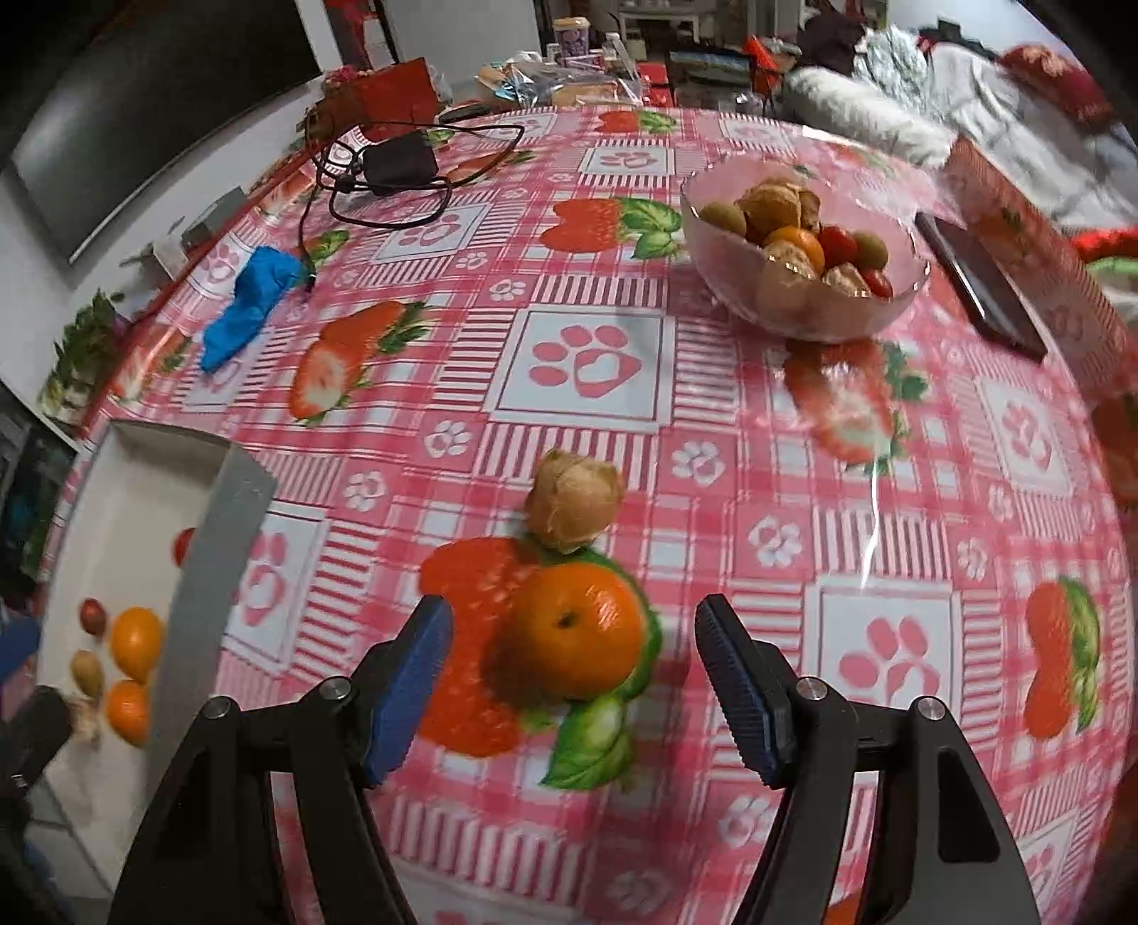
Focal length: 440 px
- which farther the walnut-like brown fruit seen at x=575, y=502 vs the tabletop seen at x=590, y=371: the tabletop
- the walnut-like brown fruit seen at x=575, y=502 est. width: 28 millimetres
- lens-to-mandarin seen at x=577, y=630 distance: 105 millimetres
